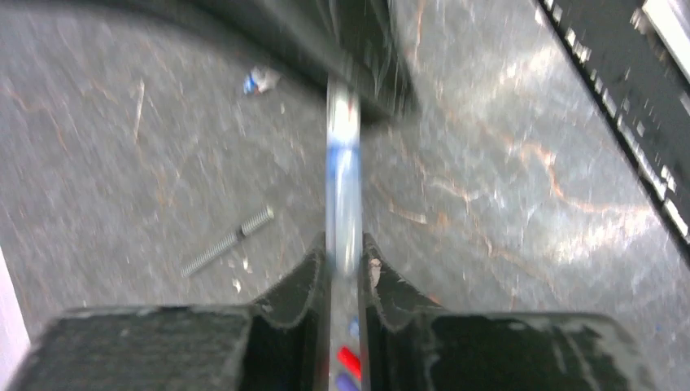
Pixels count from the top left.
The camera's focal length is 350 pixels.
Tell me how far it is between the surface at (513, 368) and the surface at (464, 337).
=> 5 mm
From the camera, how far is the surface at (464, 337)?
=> 33 mm
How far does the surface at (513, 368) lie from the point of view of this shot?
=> 31 mm
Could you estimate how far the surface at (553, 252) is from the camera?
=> 261 mm
